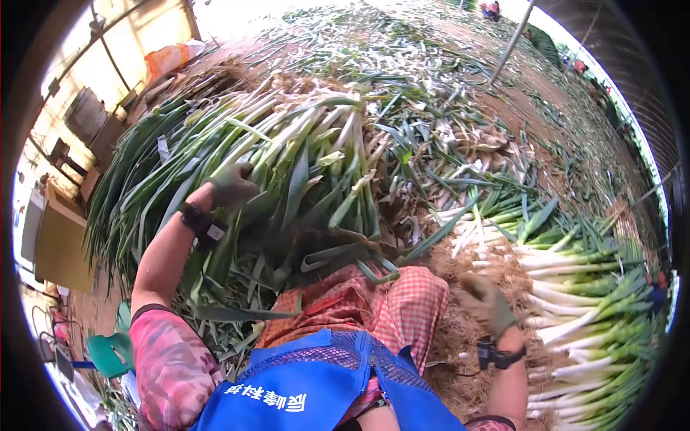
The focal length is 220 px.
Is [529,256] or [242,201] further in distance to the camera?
[529,256]

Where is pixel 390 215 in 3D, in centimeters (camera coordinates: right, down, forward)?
(18.9, -2.8, 100.9)

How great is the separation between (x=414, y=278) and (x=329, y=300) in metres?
0.222

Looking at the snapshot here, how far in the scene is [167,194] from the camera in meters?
0.436

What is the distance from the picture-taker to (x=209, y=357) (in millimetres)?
186

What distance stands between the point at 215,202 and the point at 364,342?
1.199ft

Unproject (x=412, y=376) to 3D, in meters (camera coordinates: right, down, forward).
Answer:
(0.094, 0.230, 0.259)

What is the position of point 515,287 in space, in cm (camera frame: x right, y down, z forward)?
(43.4, 17.2, 44.0)

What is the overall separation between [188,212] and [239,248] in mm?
197

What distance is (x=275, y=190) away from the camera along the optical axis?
0.477m

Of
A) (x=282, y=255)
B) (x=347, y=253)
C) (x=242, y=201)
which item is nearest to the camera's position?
(x=242, y=201)

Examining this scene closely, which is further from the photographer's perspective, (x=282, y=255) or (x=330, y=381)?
(x=282, y=255)

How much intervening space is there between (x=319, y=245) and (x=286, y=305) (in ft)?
0.600

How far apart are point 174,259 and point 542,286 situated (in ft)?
2.724

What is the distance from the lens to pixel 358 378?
212 mm

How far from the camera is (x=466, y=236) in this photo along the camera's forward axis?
0.825m

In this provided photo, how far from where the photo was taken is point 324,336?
0.329 metres

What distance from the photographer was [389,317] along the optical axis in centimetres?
48.4

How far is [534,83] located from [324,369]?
13.779 ft

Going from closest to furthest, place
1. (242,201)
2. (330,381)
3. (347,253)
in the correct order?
(330,381) → (242,201) → (347,253)

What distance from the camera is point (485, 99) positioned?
1441mm

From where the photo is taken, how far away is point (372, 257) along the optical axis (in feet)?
2.251
